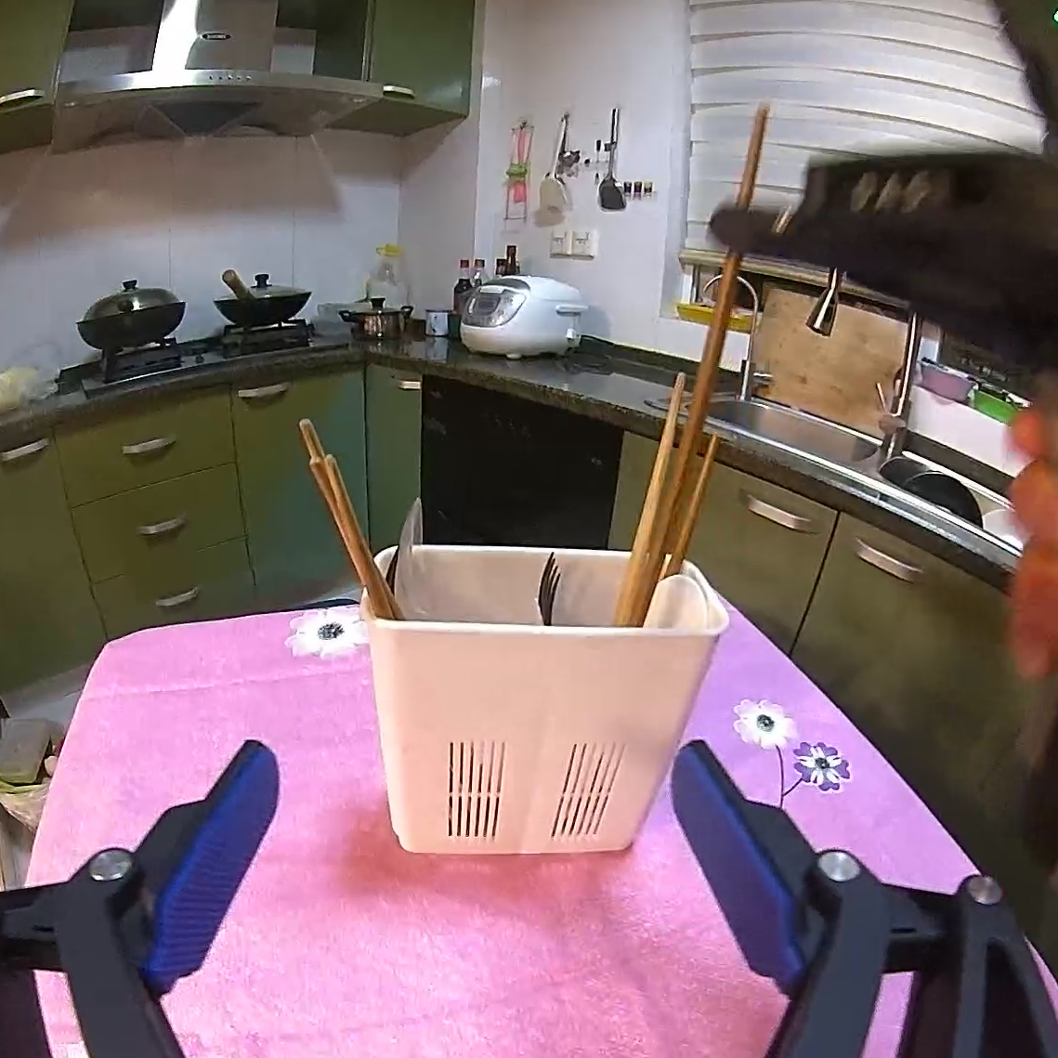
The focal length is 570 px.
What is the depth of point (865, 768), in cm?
33.9
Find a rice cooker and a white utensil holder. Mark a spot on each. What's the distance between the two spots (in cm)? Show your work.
Rice cooker: pixel (514, 315), depth ≈ 125.5 cm
White utensil holder: pixel (524, 738), depth ≈ 23.6 cm
Offset across the image ≈ 75.0 cm
Depth offset = 125.5 − 23.6 = 101.9 cm
Straight-line distance = √(offset across the image² + depth offset²) = √(75.0² + 101.9²) = 126.5 cm
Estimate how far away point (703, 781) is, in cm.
10.0
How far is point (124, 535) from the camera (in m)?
1.269
